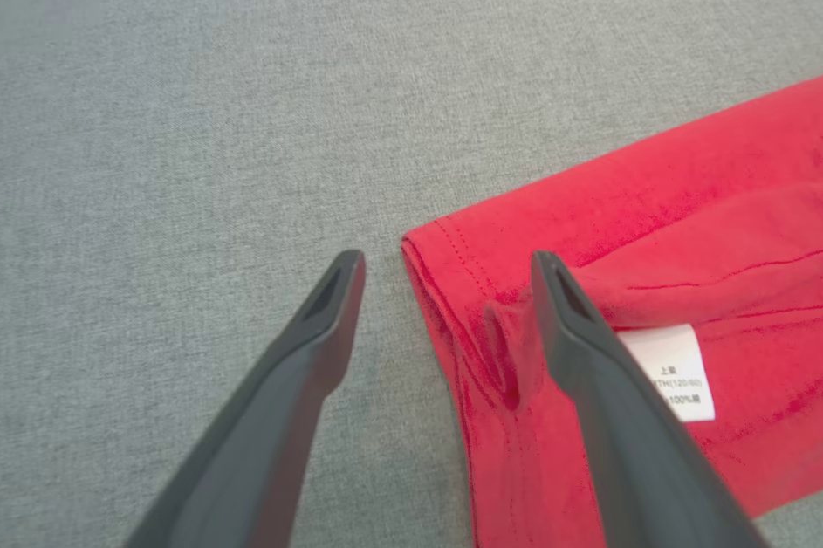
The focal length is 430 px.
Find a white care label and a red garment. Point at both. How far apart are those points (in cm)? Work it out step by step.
White care label: at (662, 347), depth ~ 14.2 cm
Red garment: at (720, 229), depth ~ 15.7 cm
Difference in the image plane ~ 5.0 cm
Depth difference = 15.7 - 14.2 = 1.5 cm
Straight-line distance = sqrt(difference in the image plane**2 + depth difference**2) = sqrt(5.0**2 + 1.5**2) = 5.2 cm
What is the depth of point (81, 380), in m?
0.144
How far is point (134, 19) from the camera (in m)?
0.206
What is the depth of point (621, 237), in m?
0.160
